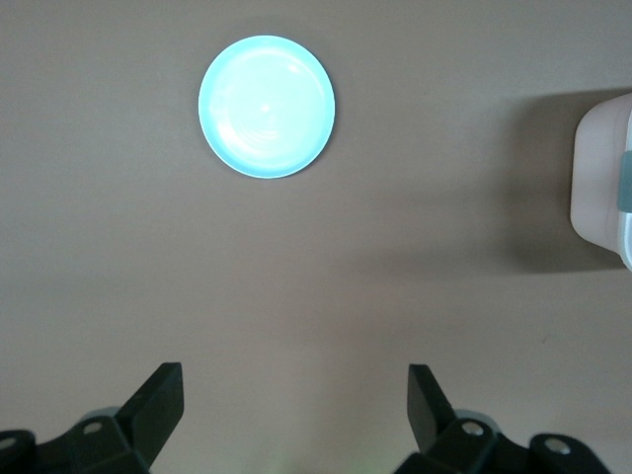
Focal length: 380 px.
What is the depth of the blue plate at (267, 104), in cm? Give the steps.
Physical size ~ 18.6 cm
Edges: (266, 36), (266, 178)
Size in the image = 178 - 36 = 142 px
Depth = focal length * physical size / size in the image = 380 * 18.6 / 142 = 49.8 cm
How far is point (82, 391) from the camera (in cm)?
62.9
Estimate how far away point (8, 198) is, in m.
0.564
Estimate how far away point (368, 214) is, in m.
0.562
